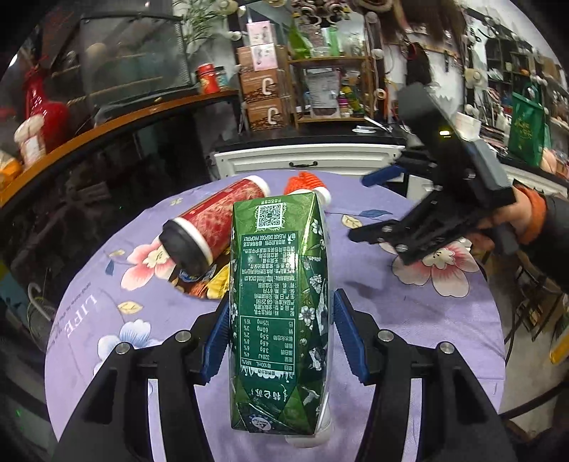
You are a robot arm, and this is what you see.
In camera coordinates, the point at (207,127) has a depth of 1.188 metres.
In the real scene, the point at (145,204) and the point at (193,150) are separated by 0.485 metres, point to point.
The camera sees the point at (447,197) at a depth of 0.132 metres.
Taking depth into account, the point at (137,269) and the point at (207,127) are 1.186 metres apart.
The point at (260,306) sits 0.088 metres from the camera.
Looking at the point at (320,154) and the point at (137,269), what sits nearer the lens is the point at (137,269).
